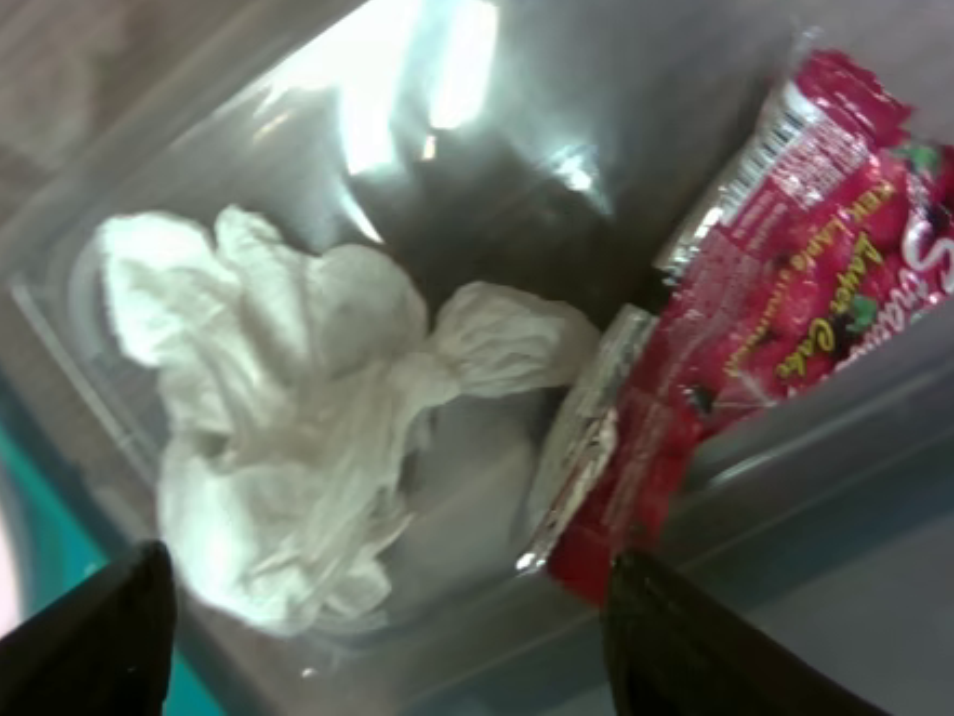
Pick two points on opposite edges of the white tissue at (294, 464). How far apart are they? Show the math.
Real size ~ 10.1 cm
Edges: (248, 621), (358, 248)
Size in pixels = sqrt((358 - 248)**2 + (621 - 248)**2) = 389 px
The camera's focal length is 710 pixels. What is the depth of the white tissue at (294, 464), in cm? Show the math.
Distance = focal length * real size / size in pixels = 710 * 10.1 / 389 = 18.4 cm
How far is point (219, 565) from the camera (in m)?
0.177
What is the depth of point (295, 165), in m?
0.189
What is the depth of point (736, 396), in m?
0.171
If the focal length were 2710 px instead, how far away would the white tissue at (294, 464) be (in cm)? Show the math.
Distance = focal length * real size / size in pixels = 2710 * 10.1 / 389 = 70.4 cm
